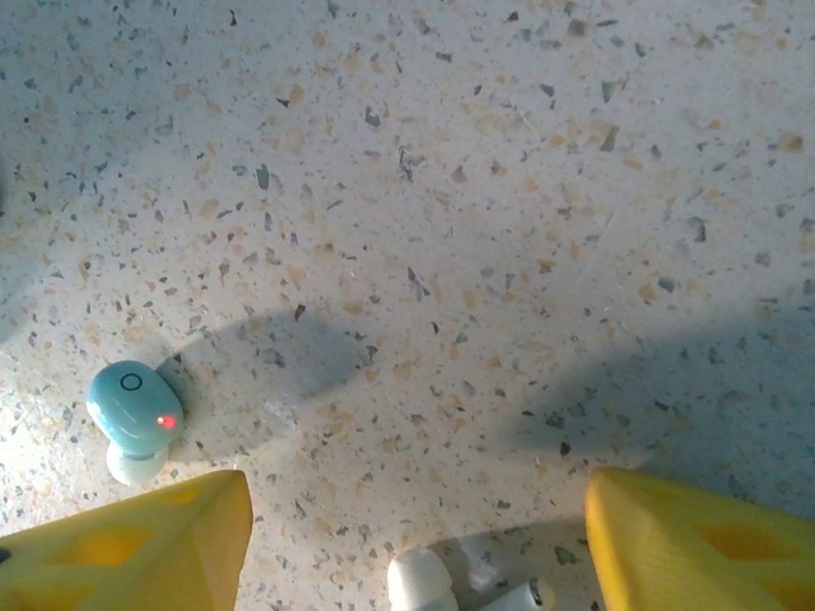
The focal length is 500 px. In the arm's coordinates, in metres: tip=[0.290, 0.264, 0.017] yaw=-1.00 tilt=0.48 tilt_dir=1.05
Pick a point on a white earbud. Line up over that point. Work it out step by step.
White earbud: pixel (441, 588)
Where the gripper would land: (425, 479)
Error right in the picture ≈ 0.003 m
Error up in the picture ≈ -0.022 m
Picture right, in the arm's axes = (cos(yaw), sin(yaw)) = (cos(-1.00), sin(-1.00)) = (0.540, -0.841)
Picture up, in the arm's axes = (-sin(yaw), cos(yaw)) = (0.841, 0.540)
Move = error right · picture right + error up · picture up = 0.003 · (0.540, -0.841) + (-0.022) · (0.841, 0.540) = (-0.017, -0.014) m
Target = tip + move = (0.290, 0.264) + (-0.017, -0.014) = (0.273, 0.250) m
Distance to move = √((-0.017)² + (-0.014)²) = 0.022 m
Lined up already (within 0.02 m)? 0.022 ≥ 0.02, so no
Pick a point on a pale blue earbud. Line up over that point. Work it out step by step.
Pale blue earbud: pixel (135, 413)
Where the gripper would land: (425, 479)
Error right in the picture ≈ -0.059 m
Error up in the picture ≈ 0.013 m
Picture right, in the arm's axes = (cos(yaw), sin(yaw)) = (cos(-1.00), sin(-1.00)) = (0.540, -0.841)
Picture up, in the arm's axes = (-sin(yaw), cos(yaw)) = (0.841, 0.540)
Move = error right · picture right + error up · picture up = -0.059 · (0.540, -0.841) + 0.013 · (0.841, 0.540) = (-0.021, 0.057) m
Target = tip + move = (0.290, 0.264) + (-0.021, 0.057) = (0.269, 0.321) m
Distance to move = √((-0.021)² + 0.057²) = 0.061 m
Lined up already (within 0.02 m)? 0.061 ≥ 0.02, so no
